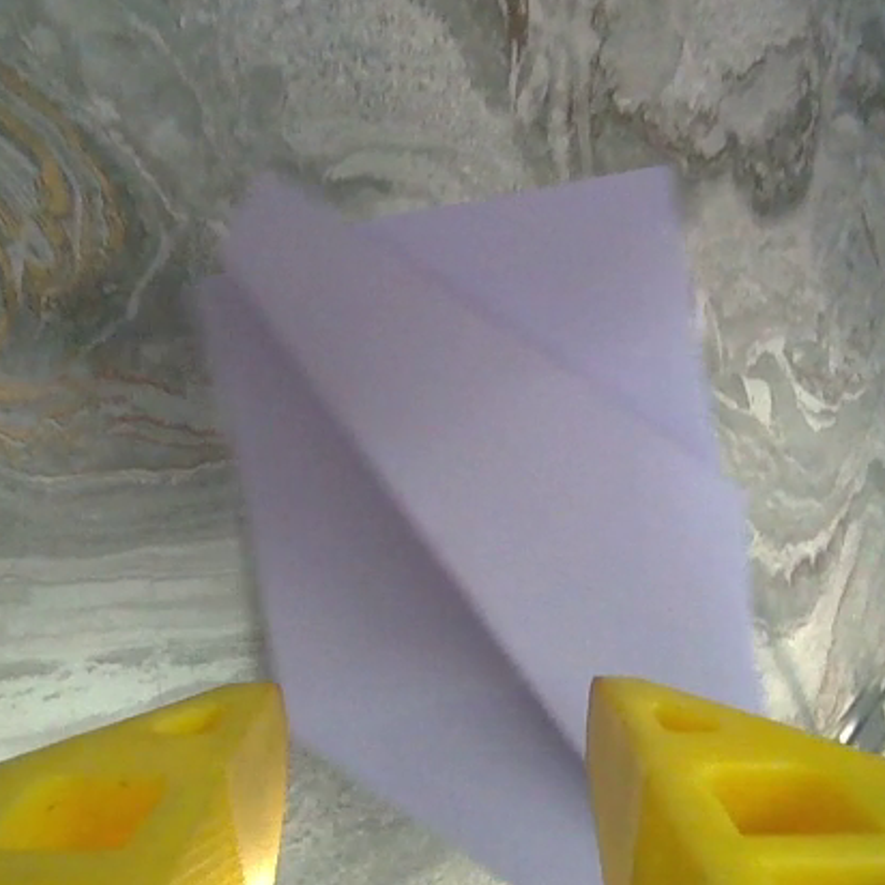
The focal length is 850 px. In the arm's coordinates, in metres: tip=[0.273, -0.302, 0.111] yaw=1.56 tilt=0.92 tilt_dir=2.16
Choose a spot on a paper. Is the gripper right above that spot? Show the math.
Paper: pixel (499, 516)
Spot straight below the gripper: (59, 601)
Error right in the image ≈ 0.052 m
Error up in the image ≈ 0.018 m
Image right, in the arm's axes = (cos(yaw), sin(yaw)) = (cos(1.56), sin(1.56)) = (0.011, 1.000)
Image up, in the arm's axes = (-sin(yaw), cos(yaw)) = (-1.000, 0.011)
Move = error right · image right + error up · image up = 0.052 · (0.011, 1.000) + 0.018 · (-1.000, 0.011) = (-0.017, 0.052) m
Goal = tip + move = (0.273, -0.302) + (-0.017, 0.052) = (0.256, -0.250) m
Distance to move = √((-0.017)² + 0.052²) = 0.055 m
Lined up (within 0.02 m)? 0.055 ≥ 0.02, so no
